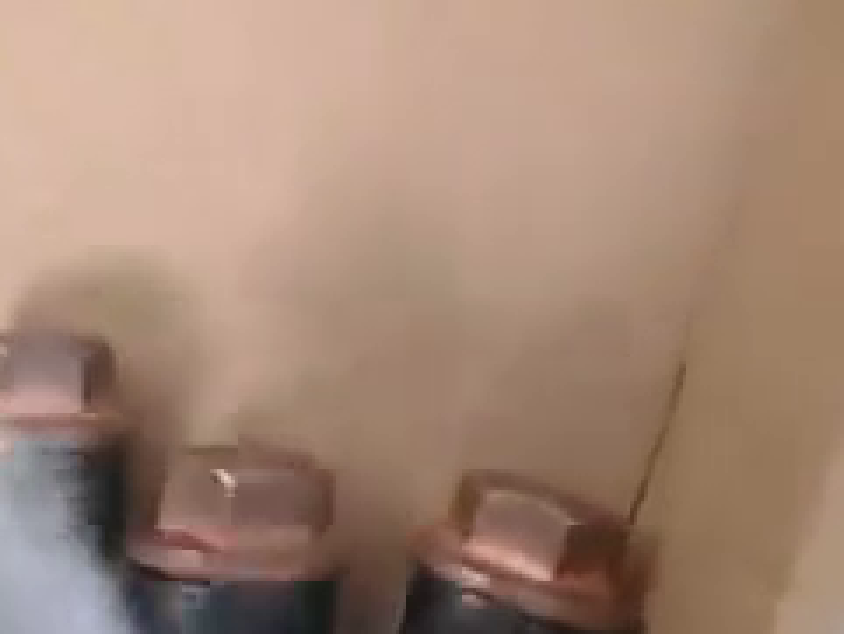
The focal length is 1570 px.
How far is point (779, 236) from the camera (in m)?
0.136
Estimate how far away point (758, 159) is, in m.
0.146
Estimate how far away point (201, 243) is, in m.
0.150
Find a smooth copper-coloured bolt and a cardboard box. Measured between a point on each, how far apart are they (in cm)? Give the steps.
Smooth copper-coloured bolt: at (523, 544), depth ≈ 13.6 cm
Cardboard box: at (485, 12), depth ≈ 15.0 cm
Difference across the image ≈ 4.9 cm
Depth difference = 15.0 - 13.6 = 1.4 cm
Total distance = √(difference across the image² + depth difference²) = √(4.9² + 1.4²) = 5.1 cm
